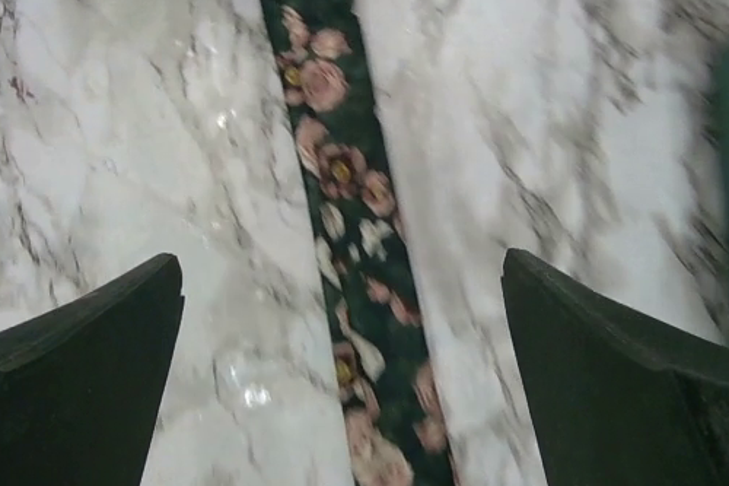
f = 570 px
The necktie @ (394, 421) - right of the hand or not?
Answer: Yes
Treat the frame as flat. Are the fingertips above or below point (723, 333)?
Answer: Above
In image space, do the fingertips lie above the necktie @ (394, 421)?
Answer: Yes
